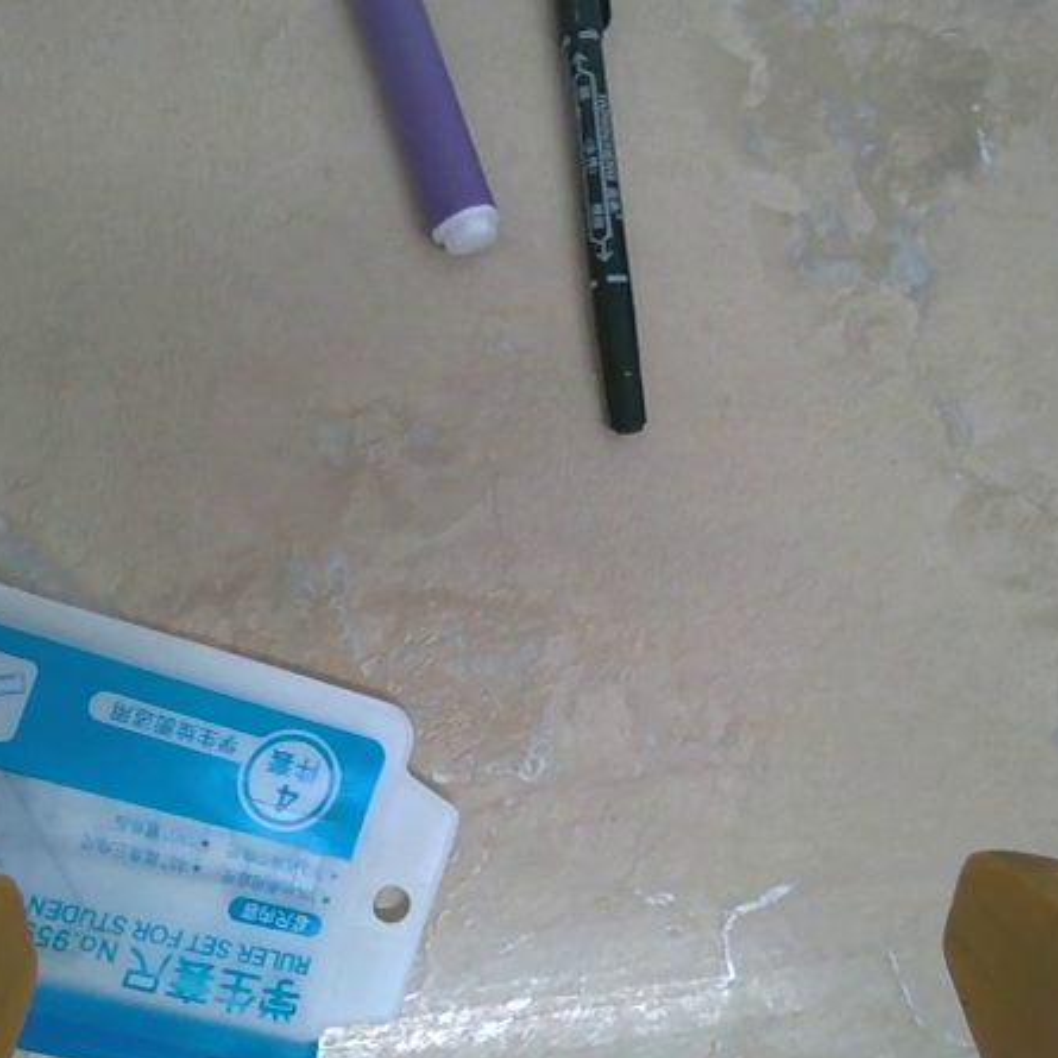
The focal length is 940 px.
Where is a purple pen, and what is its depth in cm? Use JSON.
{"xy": [450, 184], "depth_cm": 20.1}
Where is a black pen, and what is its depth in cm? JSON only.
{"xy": [614, 345], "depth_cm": 21.2}
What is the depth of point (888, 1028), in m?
0.228
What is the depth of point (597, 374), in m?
0.218
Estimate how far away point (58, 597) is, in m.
0.187
